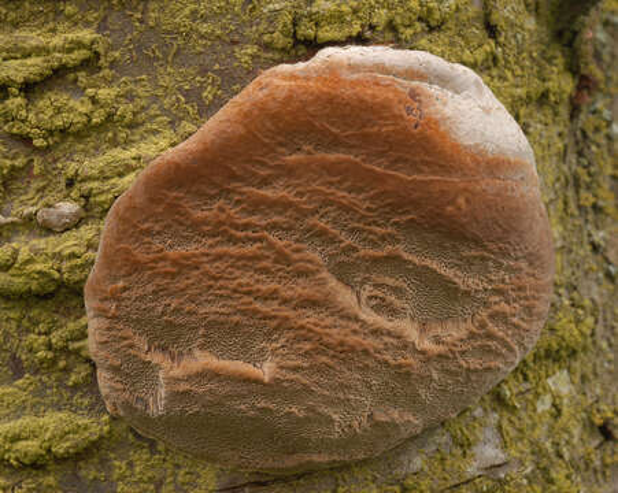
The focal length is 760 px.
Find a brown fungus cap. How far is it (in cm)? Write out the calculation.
Position in the image: (325, 264)
Edges: (103, 396), (526, 141)
Size in the image = √((526 − 103)² + (396 − 141)²) = 494 px
Actual size ≈ 7.3 cm
Depth = focal length × actual size ÷ size in the image = 760 × 7.3 ÷ 494 = 11.2 cm
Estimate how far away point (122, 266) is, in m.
0.111
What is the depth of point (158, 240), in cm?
11.1
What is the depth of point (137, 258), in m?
0.111
